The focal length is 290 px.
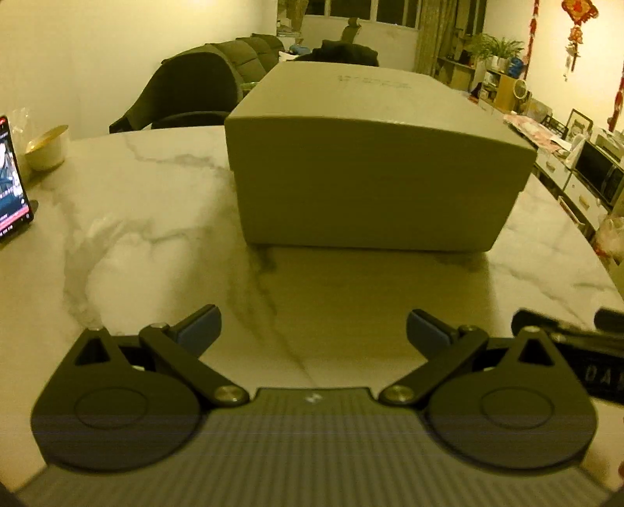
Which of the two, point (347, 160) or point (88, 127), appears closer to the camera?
point (347, 160)

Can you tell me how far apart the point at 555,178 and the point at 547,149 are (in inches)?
8.67

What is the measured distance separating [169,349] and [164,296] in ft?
0.45

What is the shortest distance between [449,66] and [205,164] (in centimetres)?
408.2

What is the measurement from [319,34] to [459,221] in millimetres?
4315

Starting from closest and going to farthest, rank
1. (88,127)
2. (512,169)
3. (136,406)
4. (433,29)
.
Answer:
1. (136,406)
2. (512,169)
3. (88,127)
4. (433,29)

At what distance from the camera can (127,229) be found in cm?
24.6

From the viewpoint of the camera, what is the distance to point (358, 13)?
311.3cm

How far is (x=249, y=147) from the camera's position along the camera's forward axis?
172 mm

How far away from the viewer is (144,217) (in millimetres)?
261

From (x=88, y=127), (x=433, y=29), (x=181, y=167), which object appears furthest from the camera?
(x=433, y=29)

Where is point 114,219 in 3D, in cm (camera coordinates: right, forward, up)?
(-21.7, 25.6, 2.5)

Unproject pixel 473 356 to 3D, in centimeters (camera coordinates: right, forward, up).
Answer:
(4.9, 7.5, -3.6)

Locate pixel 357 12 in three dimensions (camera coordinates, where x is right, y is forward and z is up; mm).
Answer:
(591, 3109, 3266)

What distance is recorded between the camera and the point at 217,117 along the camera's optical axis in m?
0.97

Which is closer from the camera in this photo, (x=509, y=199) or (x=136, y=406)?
(x=136, y=406)

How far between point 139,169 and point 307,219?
278mm

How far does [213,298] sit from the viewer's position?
19.8 cm

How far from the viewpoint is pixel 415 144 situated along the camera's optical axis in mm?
166

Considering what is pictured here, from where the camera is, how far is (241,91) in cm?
90.0

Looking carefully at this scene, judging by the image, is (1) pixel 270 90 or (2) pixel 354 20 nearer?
(1) pixel 270 90

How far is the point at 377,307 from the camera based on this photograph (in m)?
0.20

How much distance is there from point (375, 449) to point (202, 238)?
0.765ft
